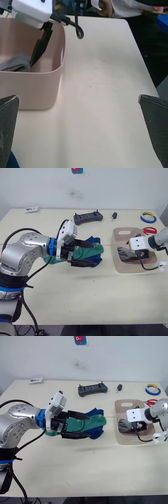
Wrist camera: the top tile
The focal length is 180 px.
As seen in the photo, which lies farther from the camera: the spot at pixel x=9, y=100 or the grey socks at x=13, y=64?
grey socks at x=13, y=64

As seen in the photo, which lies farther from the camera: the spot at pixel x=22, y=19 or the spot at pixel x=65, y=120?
spot at pixel x=65, y=120

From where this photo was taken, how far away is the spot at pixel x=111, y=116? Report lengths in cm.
32.2

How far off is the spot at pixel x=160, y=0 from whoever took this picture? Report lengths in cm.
29.7

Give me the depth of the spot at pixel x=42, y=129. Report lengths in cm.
28.8

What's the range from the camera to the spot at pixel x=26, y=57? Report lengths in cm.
32.0

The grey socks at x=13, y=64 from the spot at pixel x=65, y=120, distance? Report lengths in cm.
14.0

